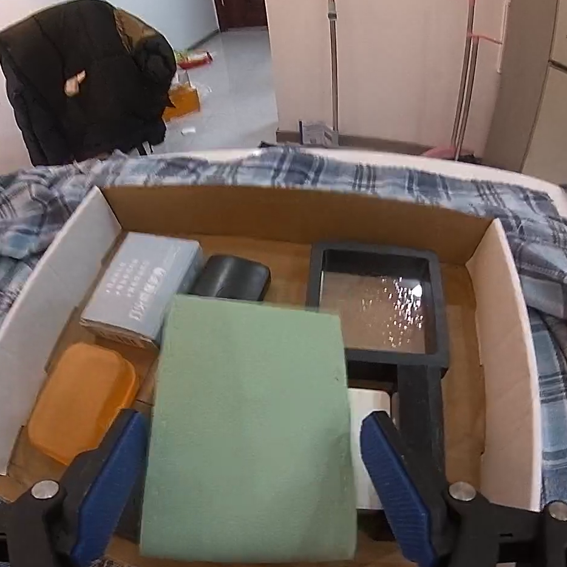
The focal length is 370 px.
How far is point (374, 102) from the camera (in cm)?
128.3
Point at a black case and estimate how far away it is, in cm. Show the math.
Location: (234, 277)
Opposite edges: (195, 273), (270, 281)
Span in pixels = sqrt((270 - 195)^2 + (281 - 273)^2) = 75 px
Physical span: about 4.1 cm
Depth = focal length * physical span / span in pixels = 370 * 4.1 / 75 = 20.2 cm
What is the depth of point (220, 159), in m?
0.279
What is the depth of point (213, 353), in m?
0.133
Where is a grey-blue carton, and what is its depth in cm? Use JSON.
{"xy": [145, 283], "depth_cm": 18.8}
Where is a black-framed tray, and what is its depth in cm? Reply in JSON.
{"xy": [379, 302], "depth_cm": 17.8}
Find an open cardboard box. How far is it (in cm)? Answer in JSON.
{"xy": [294, 210], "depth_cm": 19.6}
